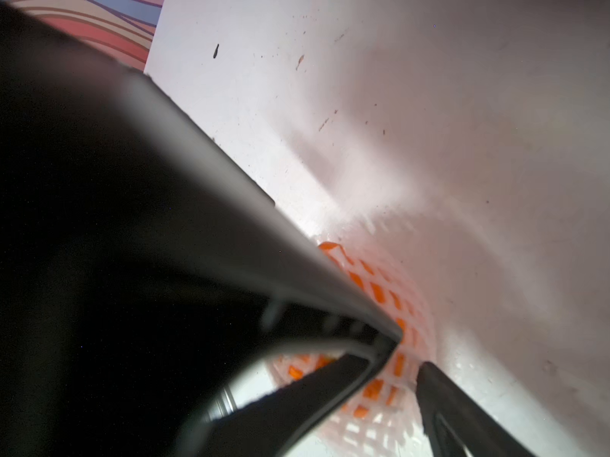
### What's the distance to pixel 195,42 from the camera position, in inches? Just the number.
11.7

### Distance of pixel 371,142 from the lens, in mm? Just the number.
152

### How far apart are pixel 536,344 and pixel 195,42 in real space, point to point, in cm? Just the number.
38.3

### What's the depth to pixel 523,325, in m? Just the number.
0.108

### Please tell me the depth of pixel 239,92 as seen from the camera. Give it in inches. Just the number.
9.3

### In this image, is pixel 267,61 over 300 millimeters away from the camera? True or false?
false

